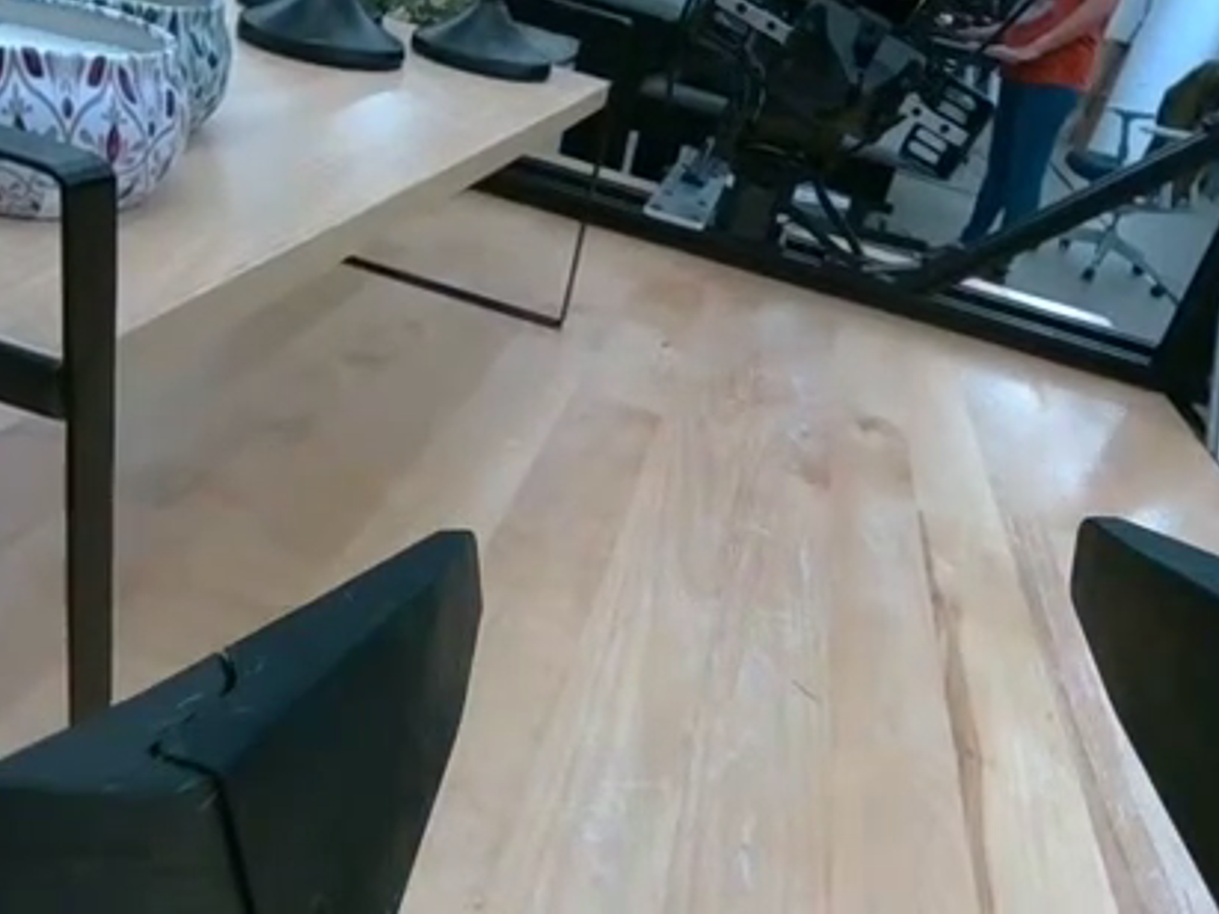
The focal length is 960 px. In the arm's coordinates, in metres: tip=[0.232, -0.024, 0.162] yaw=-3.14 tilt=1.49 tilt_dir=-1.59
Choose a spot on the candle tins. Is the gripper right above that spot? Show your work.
Candle tins: at (7, 66)
Going straight down, the gripper lands: below the image
Gap right in the image ~ -0.144 m
Gap up in the image ~ 0.094 m
Image right, in the arm's axes = (cos(yaw), sin(yaw)) = (cos(-3.14), sin(-3.14)) = (-1.000, -0.002)
Image up, in the arm's axes = (-sin(yaw), cos(yaw)) = (0.002, -1.000)
Move = gap right * image right + gap up * image up = -0.144 * (-1.000, -0.002) + 0.094 * (0.002, -1.000) = (0.144, -0.094) m
New position = tip + move = (0.232, -0.024) + (0.144, -0.094) = (0.376, -0.118) m
Length of the move = sqrt(0.144**2 + (-0.094)**2) = 0.172 m
Lined up (within 0.02 m)? 0.172 >= 0.02, so no
